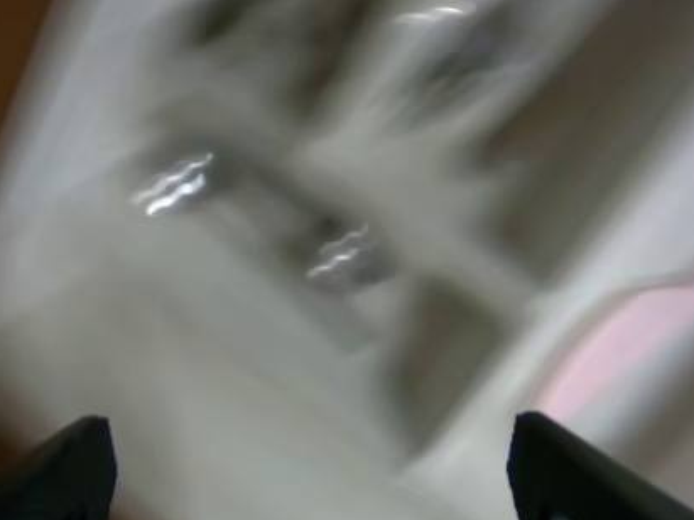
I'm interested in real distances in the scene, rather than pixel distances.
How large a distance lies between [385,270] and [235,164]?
0.090 meters

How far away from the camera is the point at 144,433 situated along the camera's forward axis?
0.297 metres

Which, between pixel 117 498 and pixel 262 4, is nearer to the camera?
pixel 262 4

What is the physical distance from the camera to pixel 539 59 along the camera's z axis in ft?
0.746

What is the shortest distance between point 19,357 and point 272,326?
6.08 inches

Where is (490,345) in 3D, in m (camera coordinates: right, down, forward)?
(0.055, 0.033, 0.216)

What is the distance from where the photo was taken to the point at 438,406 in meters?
0.242

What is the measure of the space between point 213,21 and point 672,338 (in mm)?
239

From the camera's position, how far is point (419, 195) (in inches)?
9.76

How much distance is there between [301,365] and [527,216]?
12.7 centimetres

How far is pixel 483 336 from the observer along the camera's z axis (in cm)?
22.8

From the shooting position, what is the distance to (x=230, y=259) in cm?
27.0

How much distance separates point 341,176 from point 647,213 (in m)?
0.129

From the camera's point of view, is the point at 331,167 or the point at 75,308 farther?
the point at 75,308

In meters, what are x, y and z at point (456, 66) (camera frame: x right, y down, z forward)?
(0.046, -0.081, 0.231)

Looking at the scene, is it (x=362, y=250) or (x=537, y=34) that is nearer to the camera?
(x=537, y=34)

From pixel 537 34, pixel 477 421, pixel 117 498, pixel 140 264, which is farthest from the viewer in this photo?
pixel 117 498

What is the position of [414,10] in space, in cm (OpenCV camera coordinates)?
(2.7, -10.2, 22.3)

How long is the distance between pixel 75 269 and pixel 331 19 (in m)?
0.182

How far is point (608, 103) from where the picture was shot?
227 millimetres

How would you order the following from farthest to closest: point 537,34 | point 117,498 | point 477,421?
1. point 117,498
2. point 477,421
3. point 537,34

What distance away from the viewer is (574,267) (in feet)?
0.674

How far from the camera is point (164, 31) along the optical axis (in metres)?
0.231
